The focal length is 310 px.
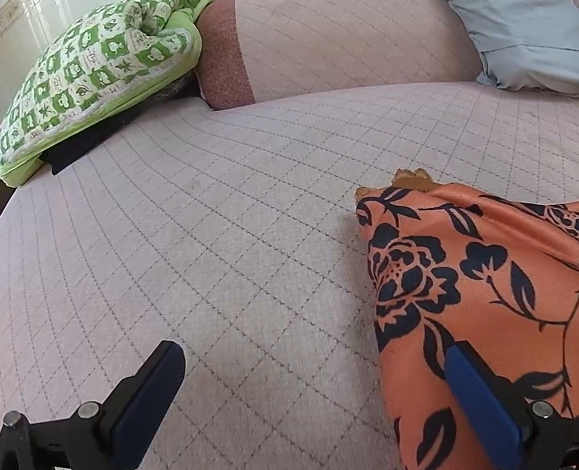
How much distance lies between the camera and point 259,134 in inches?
15.71

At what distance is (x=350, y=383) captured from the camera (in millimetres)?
163

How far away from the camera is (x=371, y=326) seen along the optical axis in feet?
0.615

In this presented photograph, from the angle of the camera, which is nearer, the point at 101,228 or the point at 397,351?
the point at 397,351

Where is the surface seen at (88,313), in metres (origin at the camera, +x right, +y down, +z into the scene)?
(-0.183, 0.067, 0.234)

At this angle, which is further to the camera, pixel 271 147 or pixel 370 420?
pixel 271 147

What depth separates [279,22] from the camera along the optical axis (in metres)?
0.429

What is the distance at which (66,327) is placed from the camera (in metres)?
0.226

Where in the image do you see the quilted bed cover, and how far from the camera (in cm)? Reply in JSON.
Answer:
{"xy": [222, 261], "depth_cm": 25.1}

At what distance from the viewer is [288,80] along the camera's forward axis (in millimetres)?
473

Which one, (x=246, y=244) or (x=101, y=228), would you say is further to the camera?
(x=101, y=228)

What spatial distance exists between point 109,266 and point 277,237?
17.1 centimetres

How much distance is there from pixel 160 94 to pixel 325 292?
0.464 m

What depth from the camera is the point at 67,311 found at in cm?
23.9

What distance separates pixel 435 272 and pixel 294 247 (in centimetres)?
12.1

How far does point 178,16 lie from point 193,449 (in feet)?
1.864

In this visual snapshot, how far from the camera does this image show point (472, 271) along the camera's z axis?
0.471 ft

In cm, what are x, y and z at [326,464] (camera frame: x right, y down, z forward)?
(1.8, 12.1, 13.2)

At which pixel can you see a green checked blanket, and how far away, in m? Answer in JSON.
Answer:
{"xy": [99, 68], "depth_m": 0.330}
